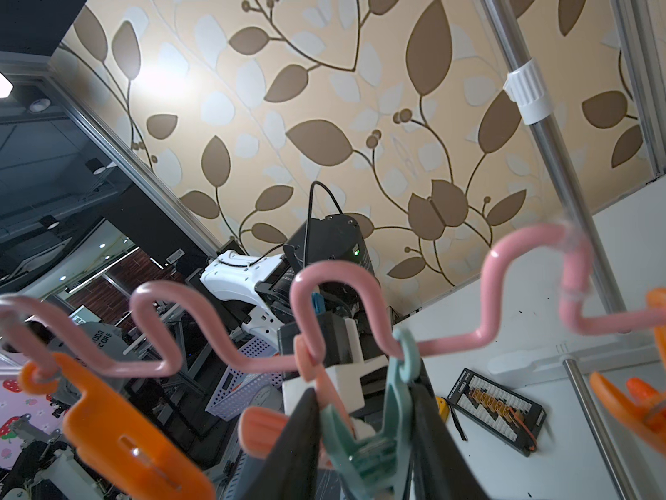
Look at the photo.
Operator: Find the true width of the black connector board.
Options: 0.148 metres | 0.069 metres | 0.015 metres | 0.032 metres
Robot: 0.069 metres
